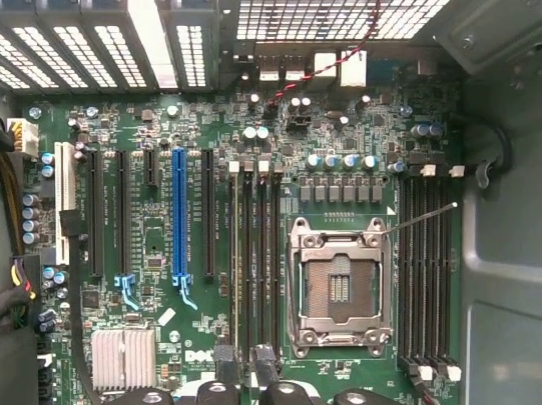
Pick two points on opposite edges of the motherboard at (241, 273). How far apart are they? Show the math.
Actual size ≈ 30.2 cm
Opposite edges: (43, 287), (458, 258)
Apparent size = √((458 - 43)² + (287 - 258)²) = 416 px
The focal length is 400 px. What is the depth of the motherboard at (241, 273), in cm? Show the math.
Distance = focal length × actual size / apparent size = 400 × 30.2 / 416 = 29.0 cm
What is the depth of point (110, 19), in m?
0.185
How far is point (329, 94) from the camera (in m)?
0.282
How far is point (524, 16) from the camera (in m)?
0.187
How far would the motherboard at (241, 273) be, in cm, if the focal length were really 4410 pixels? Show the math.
Distance = focal length × actual size / apparent size = 4410 × 30.2 / 416 = 320.1 cm
